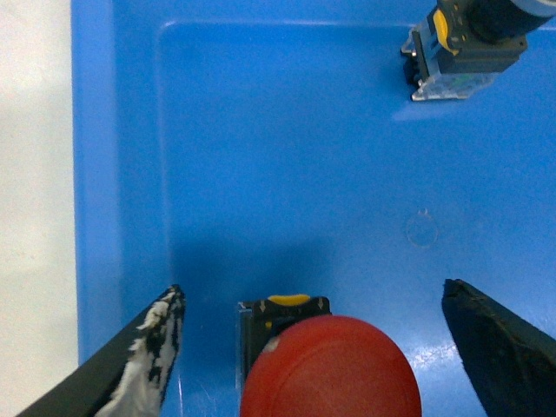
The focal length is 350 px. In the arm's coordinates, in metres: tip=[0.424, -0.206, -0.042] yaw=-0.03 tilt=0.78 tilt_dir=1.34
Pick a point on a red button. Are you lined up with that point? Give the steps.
Red button: pixel (331, 368)
Spot straight below the gripper: (304, 295)
Error right in the image ≈ -0.005 m (as if seen from straight overhead; perspective puts the point's pixel right of the landing spot)
Error up in the image ≈ -0.015 m
Image right, in the arm's axes = (cos(yaw), sin(yaw)) = (cos(-0.03), sin(-0.03)) = (1.000, -0.030)
Image up, in the arm's axes = (-sin(yaw), cos(yaw)) = (0.030, 1.000)
Move = error right × image right + error up × image up = -0.005 × (1.000, -0.030) + (-0.015) × (0.030, 1.000) = (-0.005, -0.015) m
New position = tip + move = (0.424, -0.206) + (-0.005, -0.015) = (0.419, -0.221) m
Distance to move = √((-0.005)² + (-0.015)²) = 0.016 m
Lined up (within 0.02 m)? 0.016 < 0.02, so yes
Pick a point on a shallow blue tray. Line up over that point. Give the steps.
Shallow blue tray: pixel (261, 156)
Spot straight below the gripper: (304, 295)
Error right in the image ≈ -0.011 m
Error up in the image ≈ 0.059 m
Image right, in the arm's axes = (cos(yaw), sin(yaw)) = (cos(-0.03), sin(-0.03)) = (1.000, -0.030)
Image up, in the arm's axes = (-sin(yaw), cos(yaw)) = (0.030, 1.000)
Move = error right × image right + error up × image up = -0.011 × (1.000, -0.030) + 0.059 × (0.030, 1.000) = (-0.009, 0.059) m
New position = tip + move = (0.424, -0.206) + (-0.009, 0.059) = (0.415, -0.147) m
Distance to move = √((-0.009)² + 0.059²) = 0.060 m
Already lined up (within 0.02 m)? 0.060 ≥ 0.02, so no
